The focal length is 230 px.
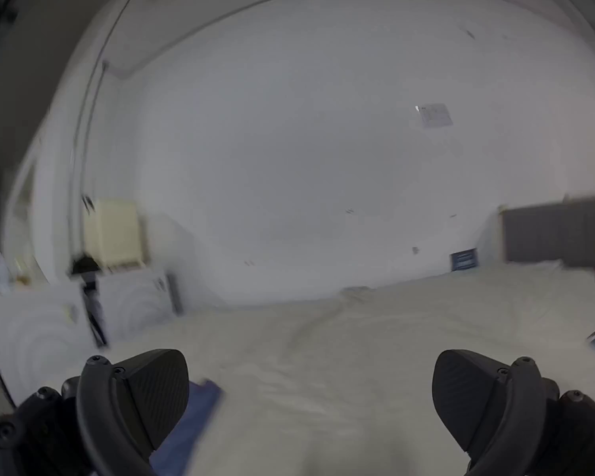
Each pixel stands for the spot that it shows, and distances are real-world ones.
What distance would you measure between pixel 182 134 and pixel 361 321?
68.92 inches

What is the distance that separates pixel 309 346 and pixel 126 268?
136.7 centimetres

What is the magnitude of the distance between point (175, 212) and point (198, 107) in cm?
83.6

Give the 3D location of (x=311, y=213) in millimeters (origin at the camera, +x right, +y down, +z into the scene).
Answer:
(80, -140, 1289)

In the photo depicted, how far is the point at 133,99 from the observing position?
5.548 ft

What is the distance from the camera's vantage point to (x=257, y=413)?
1.171ft

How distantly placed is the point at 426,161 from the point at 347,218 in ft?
1.943

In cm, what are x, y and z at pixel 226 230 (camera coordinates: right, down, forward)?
(-45.8, -5.0, 141.0)

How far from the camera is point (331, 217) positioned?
4.147 ft

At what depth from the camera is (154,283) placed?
1.240 metres

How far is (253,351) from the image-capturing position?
0.642 meters

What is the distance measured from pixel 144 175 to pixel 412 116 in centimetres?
205.5

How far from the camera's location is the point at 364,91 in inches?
47.41

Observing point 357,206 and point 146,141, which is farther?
point 146,141

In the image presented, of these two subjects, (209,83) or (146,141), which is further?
(146,141)

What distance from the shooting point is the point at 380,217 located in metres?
1.205

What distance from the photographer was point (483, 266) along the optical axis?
0.968 meters

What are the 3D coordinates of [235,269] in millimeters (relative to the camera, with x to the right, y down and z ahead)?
(-396, 202, 1398)

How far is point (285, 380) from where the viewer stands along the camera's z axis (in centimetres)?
46.8

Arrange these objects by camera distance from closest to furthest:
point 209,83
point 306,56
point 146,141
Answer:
point 306,56 → point 209,83 → point 146,141

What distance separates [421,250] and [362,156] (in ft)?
2.083

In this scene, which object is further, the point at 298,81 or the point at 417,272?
the point at 298,81

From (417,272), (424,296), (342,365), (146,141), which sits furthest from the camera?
(146,141)
